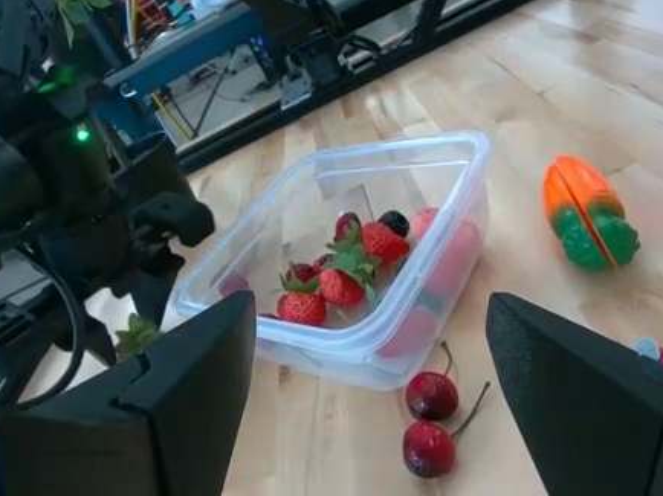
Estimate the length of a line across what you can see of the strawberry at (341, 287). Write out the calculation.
Physical size ≈ 2.7 cm
Edge pixels: (320, 287), (362, 287)
Apparent size = 362 − 320 = 42 px
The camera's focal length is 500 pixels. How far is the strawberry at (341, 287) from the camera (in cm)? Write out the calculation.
Depth = focal length × physical size ÷ apparent size = 500 × 2.7 ÷ 42 = 32.1 cm
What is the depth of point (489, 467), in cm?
20.9
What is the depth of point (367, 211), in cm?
38.9
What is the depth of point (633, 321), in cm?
23.0
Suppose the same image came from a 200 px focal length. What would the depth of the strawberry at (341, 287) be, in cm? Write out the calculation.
Depth = focal length × physical size ÷ apparent size = 200 × 2.7 ÷ 42 = 12.9 cm
